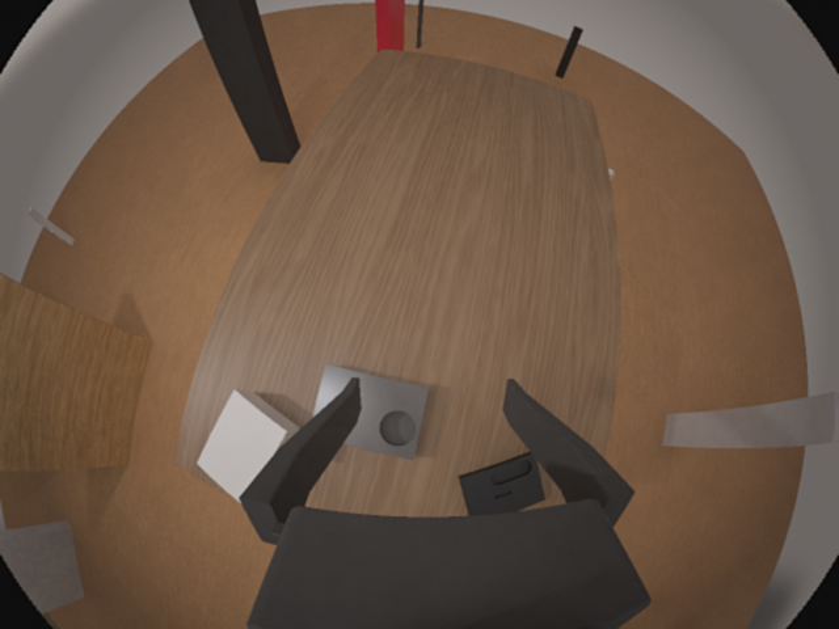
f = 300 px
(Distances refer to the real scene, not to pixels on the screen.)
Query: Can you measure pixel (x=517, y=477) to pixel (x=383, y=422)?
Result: 199 millimetres.
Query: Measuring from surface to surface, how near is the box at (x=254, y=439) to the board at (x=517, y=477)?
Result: 223 millimetres.
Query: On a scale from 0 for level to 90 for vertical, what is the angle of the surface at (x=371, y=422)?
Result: 1 degree.
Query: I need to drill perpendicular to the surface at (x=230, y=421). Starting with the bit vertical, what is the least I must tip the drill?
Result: 0 degrees.
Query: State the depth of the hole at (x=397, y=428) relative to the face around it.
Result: 21 millimetres.
